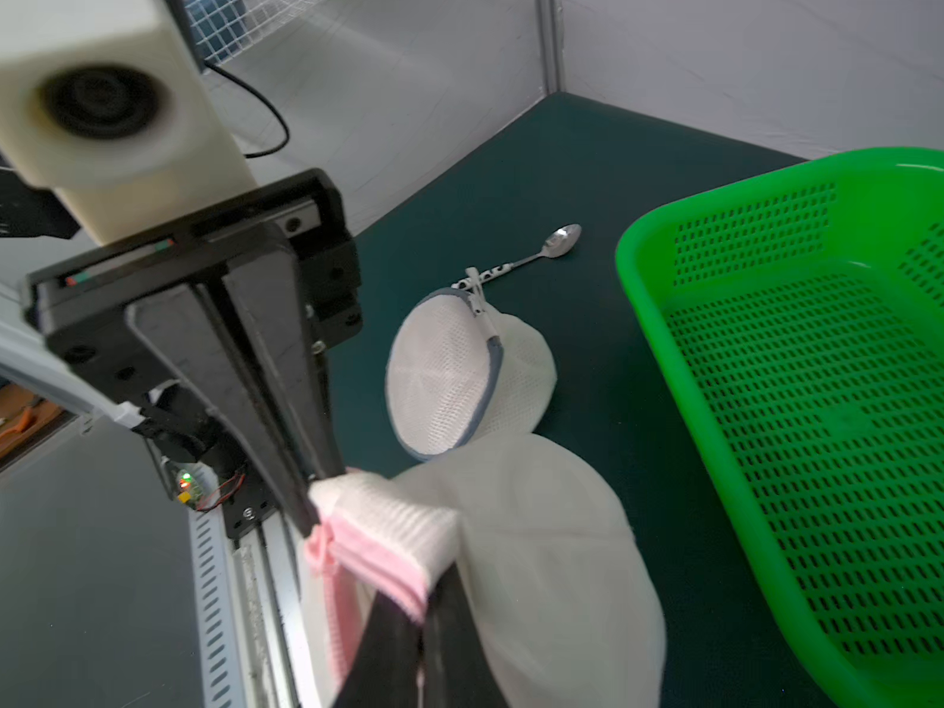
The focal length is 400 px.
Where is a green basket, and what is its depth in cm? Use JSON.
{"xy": [798, 277], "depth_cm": 39.9}
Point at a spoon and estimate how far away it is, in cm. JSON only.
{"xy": [560, 242], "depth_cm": 53.5}
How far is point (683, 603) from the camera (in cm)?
30.0
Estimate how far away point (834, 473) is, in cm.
30.8
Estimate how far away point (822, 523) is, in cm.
29.4
